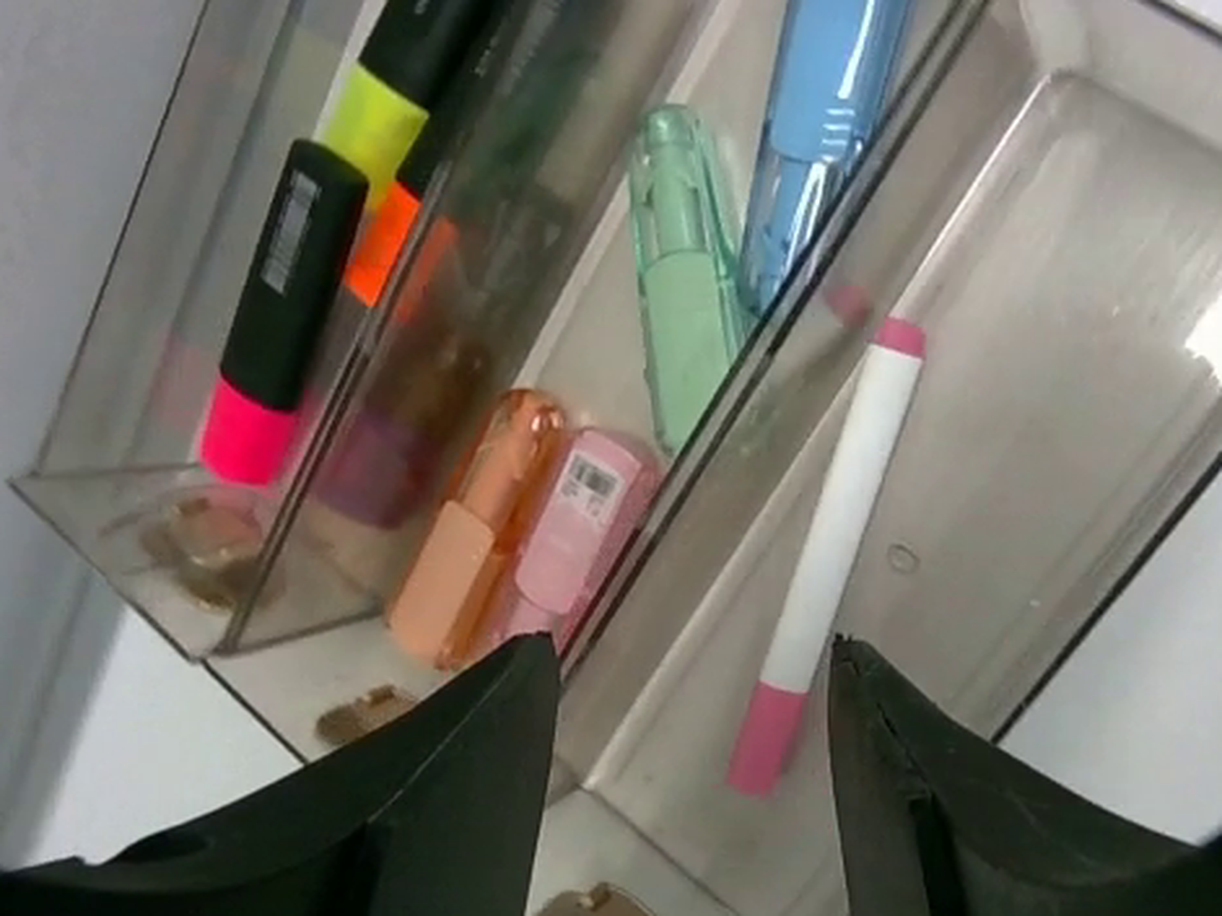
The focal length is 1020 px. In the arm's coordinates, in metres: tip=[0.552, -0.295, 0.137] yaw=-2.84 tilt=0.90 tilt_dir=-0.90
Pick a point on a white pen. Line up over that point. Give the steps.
White pen: pixel (828, 535)
Going straight down, the gripper lands at: (885, 589)
Gap right in the image ≈ -0.014 m
Gap up in the image ≈ 0.014 m
Image right, in the arm's axes = (cos(yaw), sin(yaw)) = (cos(-2.84), sin(-2.84)) = (-0.955, -0.297)
Image up, in the arm's axes = (-sin(yaw), cos(yaw)) = (0.297, -0.955)
Move = gap right × image right + gap up × image up = -0.014 × (-0.955, -0.297) + 0.014 × (0.297, -0.955) = (0.018, -0.009) m
Target = tip + move = (0.552, -0.295) + (0.018, -0.009) = (0.570, -0.304) m
Length of the move = √(0.018² + (-0.009)²) = 0.02012 m
Already lined up (within 0.02 m)? 0.02012 ≥ 0.02, so no
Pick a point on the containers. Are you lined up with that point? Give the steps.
Containers: pixel (1135, 66)
Going straight down, the gripper lands at: (885, 589)
Gap right in the image ≈ 0.057 m
Gap up in the image ≈ 0.106 m
Image right, in the arm's axes = (cos(yaw), sin(yaw)) = (cos(-2.84), sin(-2.84)) = (-0.955, -0.297)
Image up, in the arm's axes = (-sin(yaw), cos(yaw)) = (0.297, -0.955)
Move = gap right × image right + gap up × image up = 0.057 × (-0.955, -0.297) + 0.106 × (0.297, -0.955) = (-0.023, -0.118) m
Target = tip + move = (0.552, -0.295) + (-0.023, -0.118) = (0.529, -0.413) m
Length of the move = √((-0.023)² + (-0.118)²) = 0.120 m
Lined up (within 0.02 m)? 0.120 ≥ 0.02, so no
